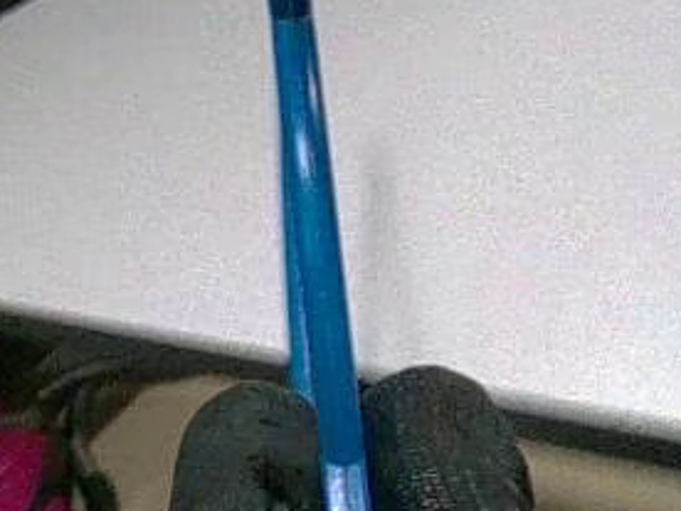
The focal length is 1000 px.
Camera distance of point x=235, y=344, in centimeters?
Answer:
29.3 cm.
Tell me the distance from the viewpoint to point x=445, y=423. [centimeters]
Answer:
8.3 cm.
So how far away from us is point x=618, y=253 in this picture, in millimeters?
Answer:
279 mm.
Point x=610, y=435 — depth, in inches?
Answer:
8.8 in.
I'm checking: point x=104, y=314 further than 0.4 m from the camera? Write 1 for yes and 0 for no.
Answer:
0
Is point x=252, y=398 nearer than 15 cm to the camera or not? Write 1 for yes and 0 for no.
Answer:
1
